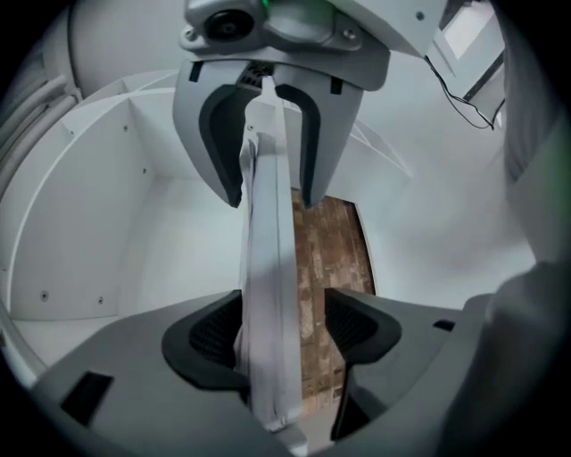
Prompt: Distance from camera: which is greater, the surface at (300,213) or the surface at (172,251)?
Response: The surface at (300,213)

Prompt: From where this photo was taken, how far away is the brick wall at (322,267)?
Response: 0.455 m

Prompt: How far from the camera would you say the surface at (402,233) is?
Response: 0.400 m

Prompt: How far apart, point to point, are the surface at (230,186) and the brick wall at (322,267)?
Response: 0.436 m

Prompt: Determine whether the surface at (230,186) is positioned farther from the camera than the surface at (405,277). Return a boolean.
Response: False

Prompt: Let me check the distance from the surface at (300,213) to the surface at (402,233).
Response: 0.398 m

Prompt: Not the pixel distance, the real one: how far is the surface at (172,251) from the surface at (403,280)?
Response: 0.707 m

